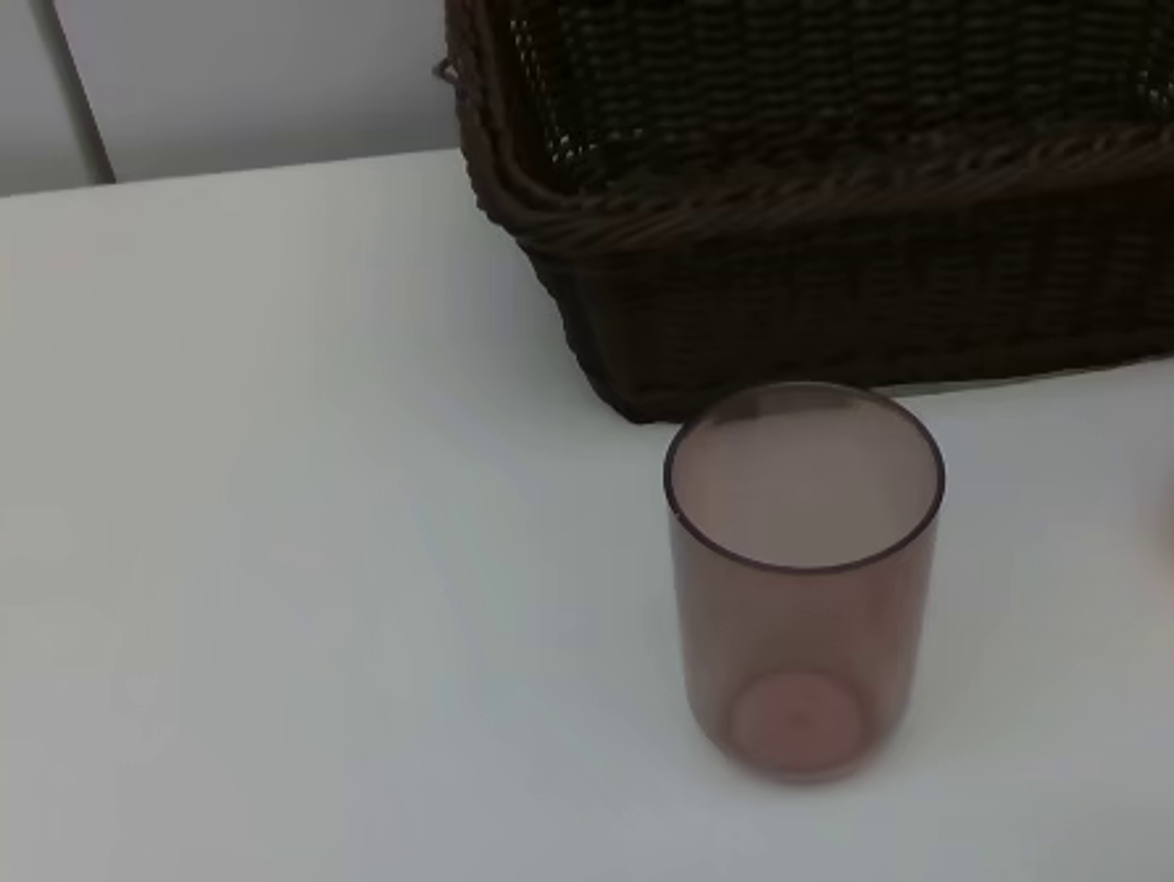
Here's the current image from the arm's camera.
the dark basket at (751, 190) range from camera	18 inches
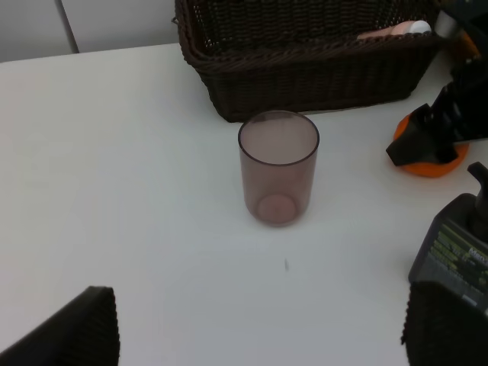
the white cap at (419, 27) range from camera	20 inches
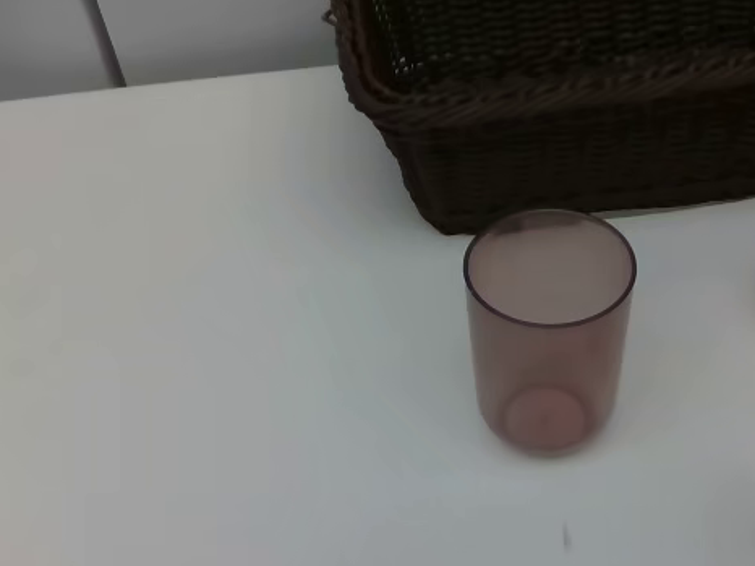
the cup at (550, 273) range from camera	17 inches
